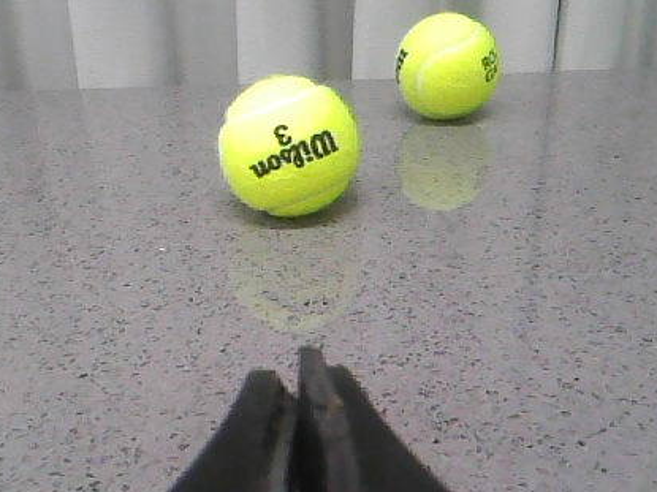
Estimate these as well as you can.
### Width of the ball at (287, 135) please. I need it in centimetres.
Looks like 6.8 centimetres.

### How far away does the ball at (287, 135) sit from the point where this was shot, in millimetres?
The camera is 359 millimetres from the ball at (287, 135).

